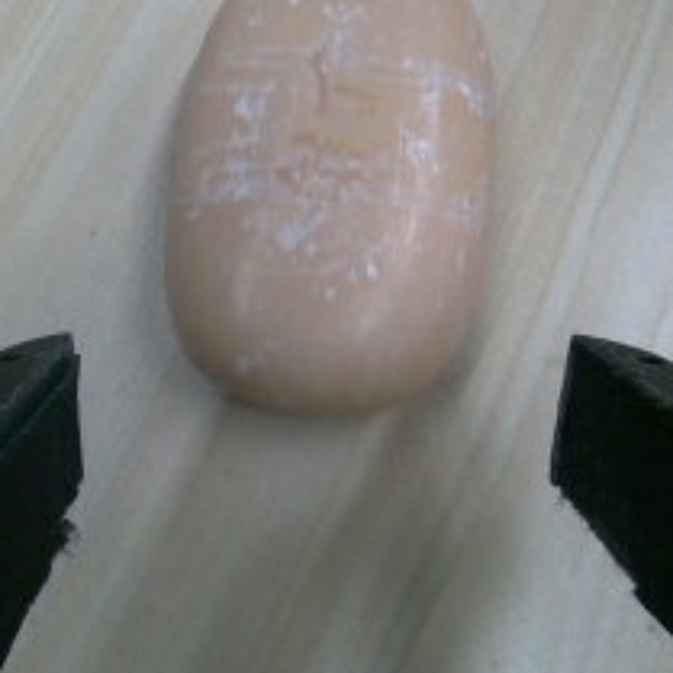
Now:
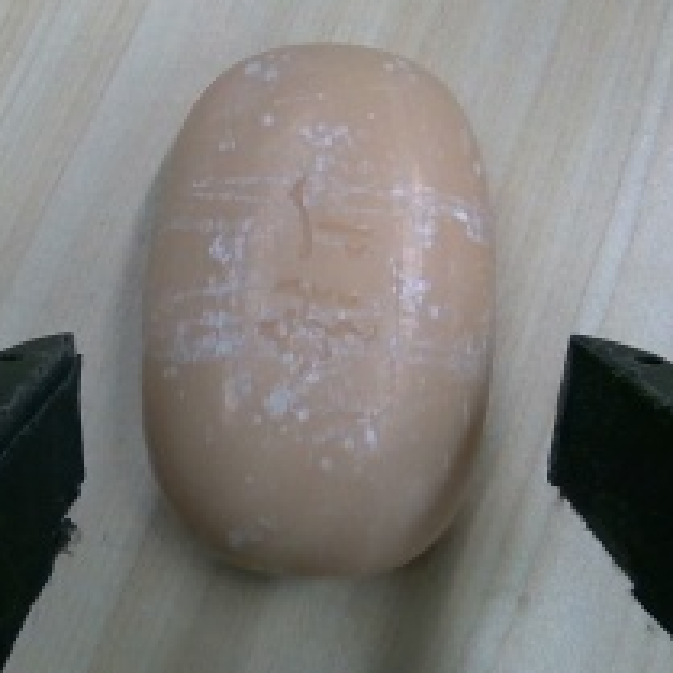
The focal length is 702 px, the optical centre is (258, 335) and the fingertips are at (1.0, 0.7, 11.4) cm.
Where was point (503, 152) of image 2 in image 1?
[510, 64]
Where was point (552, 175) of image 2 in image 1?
[554, 86]
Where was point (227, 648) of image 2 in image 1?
[229, 492]
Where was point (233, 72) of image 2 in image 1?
out of view
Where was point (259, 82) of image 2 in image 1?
out of view
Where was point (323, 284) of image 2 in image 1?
[336, 139]
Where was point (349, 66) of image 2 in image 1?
out of view
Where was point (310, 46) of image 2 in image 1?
out of view
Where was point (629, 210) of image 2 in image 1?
[625, 118]
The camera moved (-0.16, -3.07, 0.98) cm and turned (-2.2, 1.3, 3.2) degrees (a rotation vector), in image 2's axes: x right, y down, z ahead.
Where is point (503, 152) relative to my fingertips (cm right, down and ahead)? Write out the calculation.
In image 1: (510, 64)
Lens distortion: small
With the camera's turn undone = (510, 64) rotated by (2.2, -1.3, -3.2) degrees = (480, 21)
Shift in y = 21 - 152 = -131 px
Pixels from centre = 21 - 335 = -314 px
Depth = (focal length × move down - pixels from centre × move ahead) / shift = (702 × (-3.07) - (-314) × 0.98) / (-131) = (-2155.14 - (-307.72)) / (-131) = -1847.42 / (-131) = 14.1 cm
Right of the camera = (x - centre x) × depth / focal length = (503 - 258) × 14.1 / 702 = 4.9 cm
Down from the camera = (y - centre y) × depth / focal length = (152 - 335) × 14.1 / 702 = -3.7 cm
Offset = (right, down, depth) - fingertips = (4.9, -3.7, 14.1) - (1.0, 0.7, 11.4) = (3.9, -4.4, 2.7) cm
If I closed now, would that point be between the fingertips? no
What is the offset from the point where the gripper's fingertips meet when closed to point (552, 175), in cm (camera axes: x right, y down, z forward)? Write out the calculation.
In image 1: (554, 86)
Lens distortion: small
With the camera's turn undone = (554, 86) rotated by (2.2, -1.3, -3.2) degrees = (525, 42)
Shift in y = 42 - 175 = -133 px
Pixels from centre = 42 - 335 = -293 px
Depth = (focal length × move down - pixels from centre × move ahead) / shift = (702 × (-3.07) - (-293) × 0.98) / (-133) = (-2155.14 - (-287.14)) / (-133) = -1868 / (-133) = 14.0 cm
Right of the camera = (x - centre x) × depth / focal length = (552 - 258) × 14.0 / 702 = 5.9 cm
Down from the camera = (y - centre y) × depth / focal length = (175 - 335) × 14.0 / 702 = -3.2 cm
Offset = (right, down, depth) - fingertips = (5.9, -3.2, 14.0) - (1.0, 0.7, 11.4) = (4.9, -3.9, 2.6) cm
If I closed now, would that point be between the fingertips? no
